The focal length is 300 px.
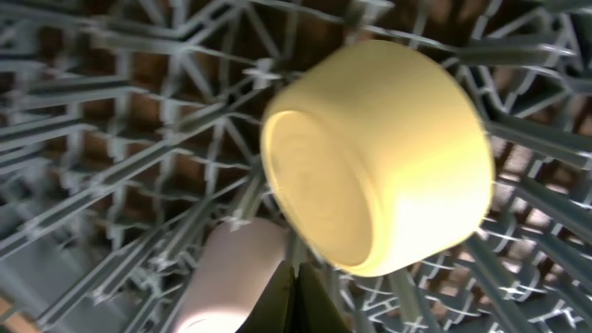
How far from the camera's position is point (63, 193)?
25.3 centimetres

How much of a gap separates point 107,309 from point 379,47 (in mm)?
319

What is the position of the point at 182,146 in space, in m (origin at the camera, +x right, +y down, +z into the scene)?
(-0.088, -0.016, 0.230)

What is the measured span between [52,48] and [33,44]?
0.041ft

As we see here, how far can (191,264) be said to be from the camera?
0.264 meters

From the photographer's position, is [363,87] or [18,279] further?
[18,279]

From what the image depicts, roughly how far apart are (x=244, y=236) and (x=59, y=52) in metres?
0.189

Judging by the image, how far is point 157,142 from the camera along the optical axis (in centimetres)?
23.0

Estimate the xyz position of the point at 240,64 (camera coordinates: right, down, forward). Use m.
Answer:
(-0.038, -0.070, 0.207)

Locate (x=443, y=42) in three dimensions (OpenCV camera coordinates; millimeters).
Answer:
(97, -81, 196)

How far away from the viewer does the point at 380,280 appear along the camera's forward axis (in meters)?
0.250

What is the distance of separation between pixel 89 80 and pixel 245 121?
102 millimetres

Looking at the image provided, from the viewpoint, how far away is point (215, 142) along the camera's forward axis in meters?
0.227

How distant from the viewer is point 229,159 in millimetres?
230

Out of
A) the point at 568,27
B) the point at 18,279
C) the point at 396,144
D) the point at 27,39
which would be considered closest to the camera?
the point at 396,144

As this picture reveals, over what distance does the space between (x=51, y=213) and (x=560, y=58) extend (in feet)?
1.091

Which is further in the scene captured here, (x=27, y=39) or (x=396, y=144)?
(x=27, y=39)

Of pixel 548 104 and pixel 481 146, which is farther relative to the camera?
pixel 548 104

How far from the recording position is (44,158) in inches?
9.39

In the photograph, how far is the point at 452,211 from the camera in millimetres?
139

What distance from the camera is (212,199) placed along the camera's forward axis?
0.789 feet

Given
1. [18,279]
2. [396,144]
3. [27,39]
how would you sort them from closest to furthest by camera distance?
[396,144], [27,39], [18,279]

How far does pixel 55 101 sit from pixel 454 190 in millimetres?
206
